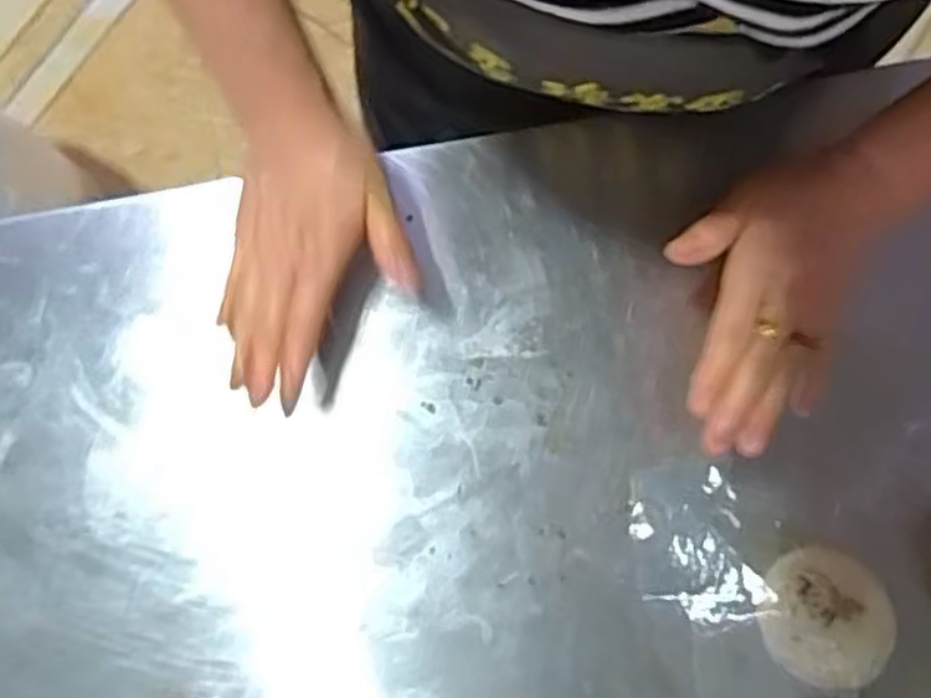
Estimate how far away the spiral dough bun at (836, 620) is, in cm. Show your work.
Endpoints: (826, 546), (826, 694)
True size: about 7.6 cm
Size in the image = 694 - 546 = 148 px
Focal length: about 860 px
Distance = focal length * true size / size in the image = 860 * 7.6 / 148 = 44.2 cm
